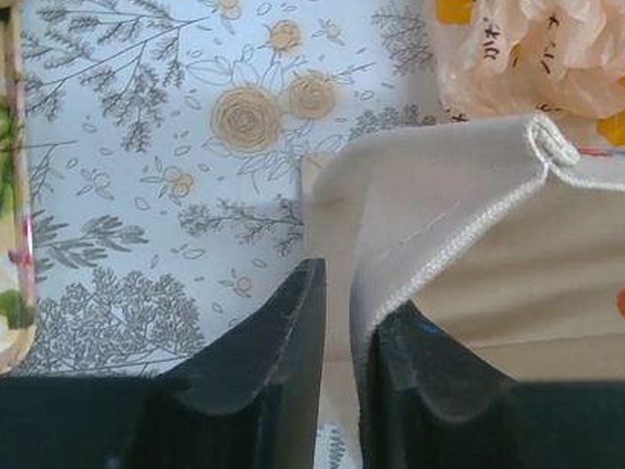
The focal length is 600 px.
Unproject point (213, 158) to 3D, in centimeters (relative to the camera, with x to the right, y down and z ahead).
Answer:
(-5.5, -4.2, 33.8)

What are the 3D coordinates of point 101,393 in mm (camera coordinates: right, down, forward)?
(-12, 9, 34)

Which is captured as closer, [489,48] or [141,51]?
[489,48]

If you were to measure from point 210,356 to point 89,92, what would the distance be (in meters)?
0.28

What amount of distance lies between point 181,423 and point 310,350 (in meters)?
0.07

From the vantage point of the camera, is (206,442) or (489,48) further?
(489,48)

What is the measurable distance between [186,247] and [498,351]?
0.19m

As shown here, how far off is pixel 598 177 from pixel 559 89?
8.56 inches

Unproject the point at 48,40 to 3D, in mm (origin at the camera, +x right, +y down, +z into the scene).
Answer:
(-143, -105, 327)

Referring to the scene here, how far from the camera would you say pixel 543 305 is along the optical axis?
1.135ft

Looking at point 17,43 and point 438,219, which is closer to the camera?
point 438,219

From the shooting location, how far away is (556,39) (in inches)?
11.20

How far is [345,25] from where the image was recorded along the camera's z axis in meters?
0.36

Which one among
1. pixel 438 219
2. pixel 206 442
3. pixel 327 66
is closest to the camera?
pixel 206 442

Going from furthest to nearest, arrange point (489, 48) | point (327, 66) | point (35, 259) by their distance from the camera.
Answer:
point (327, 66) > point (35, 259) > point (489, 48)

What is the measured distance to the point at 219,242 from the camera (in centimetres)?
33.6

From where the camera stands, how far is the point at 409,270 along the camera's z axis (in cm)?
11.5

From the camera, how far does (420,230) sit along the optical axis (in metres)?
0.13

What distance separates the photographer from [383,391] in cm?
8.4

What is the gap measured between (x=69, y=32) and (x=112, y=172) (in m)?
0.08

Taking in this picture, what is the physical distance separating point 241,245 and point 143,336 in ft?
0.23

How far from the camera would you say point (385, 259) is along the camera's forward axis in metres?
0.13

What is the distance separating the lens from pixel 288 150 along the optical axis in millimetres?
346
